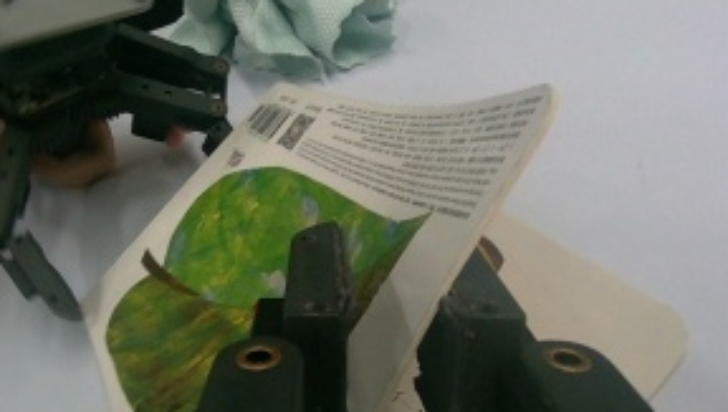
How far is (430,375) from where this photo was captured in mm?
86

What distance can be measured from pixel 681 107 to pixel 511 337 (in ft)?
0.79

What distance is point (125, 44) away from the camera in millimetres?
251

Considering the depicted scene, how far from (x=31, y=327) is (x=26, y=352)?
1.5 cm

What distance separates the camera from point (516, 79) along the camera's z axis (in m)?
0.31

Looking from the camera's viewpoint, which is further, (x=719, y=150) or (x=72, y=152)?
(x=72, y=152)

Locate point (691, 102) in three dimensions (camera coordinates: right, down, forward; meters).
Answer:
(0.153, -0.048, 0.269)

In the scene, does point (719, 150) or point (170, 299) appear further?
point (719, 150)

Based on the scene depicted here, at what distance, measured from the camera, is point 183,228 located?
0.22m

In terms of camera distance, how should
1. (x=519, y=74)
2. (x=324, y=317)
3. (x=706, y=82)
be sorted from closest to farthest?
(x=324, y=317) → (x=706, y=82) → (x=519, y=74)

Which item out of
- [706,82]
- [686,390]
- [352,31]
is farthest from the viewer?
[352,31]

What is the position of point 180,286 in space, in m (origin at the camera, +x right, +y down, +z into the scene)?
(-0.069, 0.031, 0.203)

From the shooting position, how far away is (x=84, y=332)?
0.23 metres

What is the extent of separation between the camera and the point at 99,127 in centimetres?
30.6

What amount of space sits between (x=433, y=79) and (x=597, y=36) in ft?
0.32

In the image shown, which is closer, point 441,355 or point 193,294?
point 441,355

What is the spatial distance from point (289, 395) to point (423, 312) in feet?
0.10

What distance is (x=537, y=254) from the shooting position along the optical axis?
8.33 inches

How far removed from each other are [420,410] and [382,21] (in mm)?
275

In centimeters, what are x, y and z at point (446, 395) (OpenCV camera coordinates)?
(1.2, 2.8, 8.0)

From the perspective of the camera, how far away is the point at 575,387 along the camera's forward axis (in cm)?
6.6

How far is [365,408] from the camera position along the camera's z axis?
8.4 cm

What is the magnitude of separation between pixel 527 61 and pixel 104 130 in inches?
9.58
